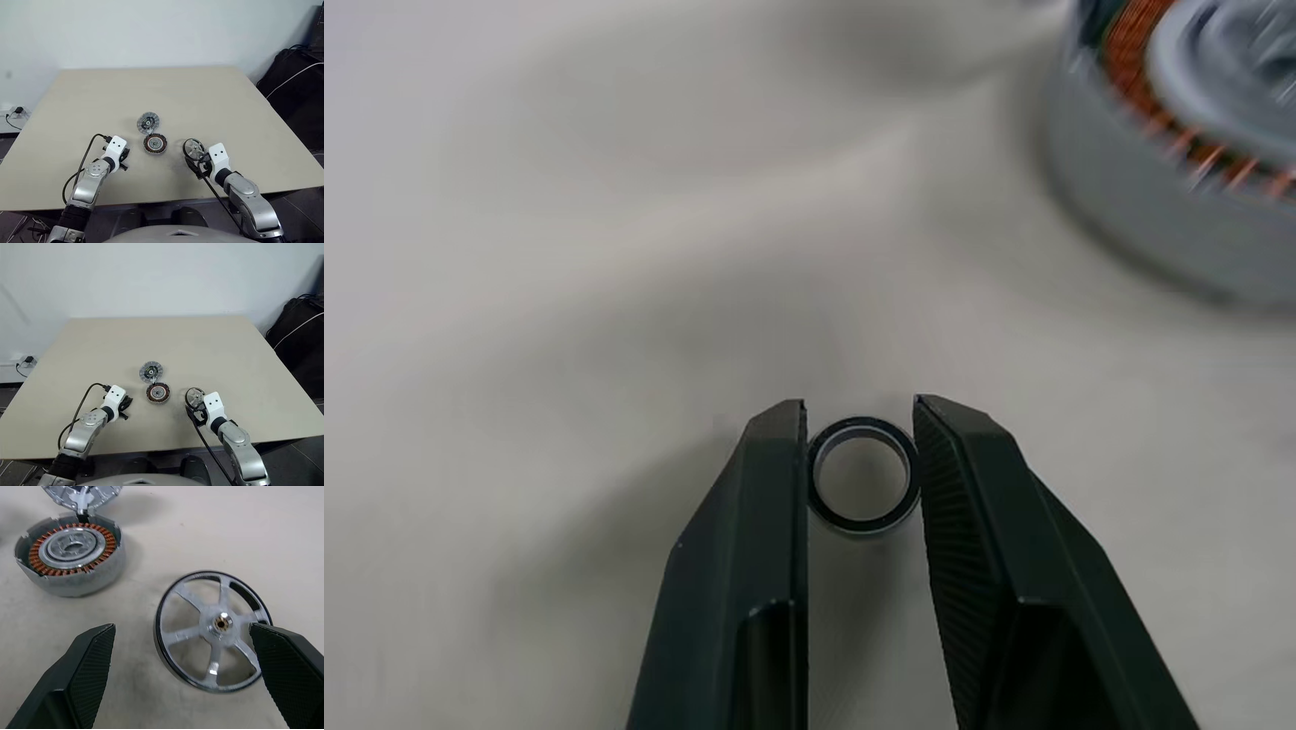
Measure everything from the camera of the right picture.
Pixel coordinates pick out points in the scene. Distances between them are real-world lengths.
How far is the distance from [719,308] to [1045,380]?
0.209 ft

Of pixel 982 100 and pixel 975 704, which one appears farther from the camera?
pixel 982 100

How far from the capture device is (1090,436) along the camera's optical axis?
0.098 meters

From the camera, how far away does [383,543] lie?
10.5 cm

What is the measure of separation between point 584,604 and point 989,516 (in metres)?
0.068

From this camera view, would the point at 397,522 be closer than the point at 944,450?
No

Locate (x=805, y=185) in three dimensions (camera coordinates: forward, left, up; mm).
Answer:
(135, 1, 41)

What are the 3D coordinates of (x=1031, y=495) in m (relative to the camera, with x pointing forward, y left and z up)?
(0.068, -0.025, -0.015)

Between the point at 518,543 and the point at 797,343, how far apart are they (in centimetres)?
6.0

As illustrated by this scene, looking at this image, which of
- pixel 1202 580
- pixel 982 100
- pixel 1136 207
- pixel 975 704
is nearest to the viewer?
pixel 975 704

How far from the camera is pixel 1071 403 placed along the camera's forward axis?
102 millimetres

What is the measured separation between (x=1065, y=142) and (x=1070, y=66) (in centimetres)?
1.4

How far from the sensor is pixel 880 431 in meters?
0.101

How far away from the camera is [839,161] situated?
138mm

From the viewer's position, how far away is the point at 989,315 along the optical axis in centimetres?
11.3

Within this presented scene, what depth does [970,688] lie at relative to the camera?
67 millimetres

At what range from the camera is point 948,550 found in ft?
0.247

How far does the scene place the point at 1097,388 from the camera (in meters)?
0.103

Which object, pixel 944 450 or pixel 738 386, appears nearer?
pixel 944 450

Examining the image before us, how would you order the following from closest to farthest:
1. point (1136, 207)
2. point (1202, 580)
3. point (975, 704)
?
1. point (975, 704)
2. point (1202, 580)
3. point (1136, 207)

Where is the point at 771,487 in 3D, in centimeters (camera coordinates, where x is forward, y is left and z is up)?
(6.9, 0.4, -1.4)

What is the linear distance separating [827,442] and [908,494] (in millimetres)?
16

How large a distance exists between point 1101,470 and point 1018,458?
0.031m
